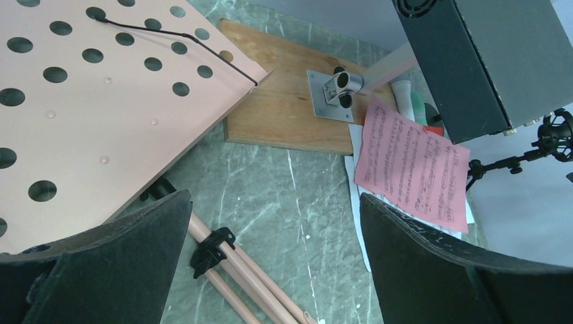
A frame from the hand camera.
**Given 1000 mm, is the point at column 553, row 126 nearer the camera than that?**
Yes

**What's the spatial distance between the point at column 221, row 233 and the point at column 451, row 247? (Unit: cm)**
approx 31.5 cm

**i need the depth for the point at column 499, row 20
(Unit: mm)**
The depth is 271 mm.

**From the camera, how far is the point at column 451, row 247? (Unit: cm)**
7.9 cm, roughly.

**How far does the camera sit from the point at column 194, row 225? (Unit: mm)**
About 340 mm from the camera.

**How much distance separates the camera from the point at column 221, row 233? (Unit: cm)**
36.1 cm or so.

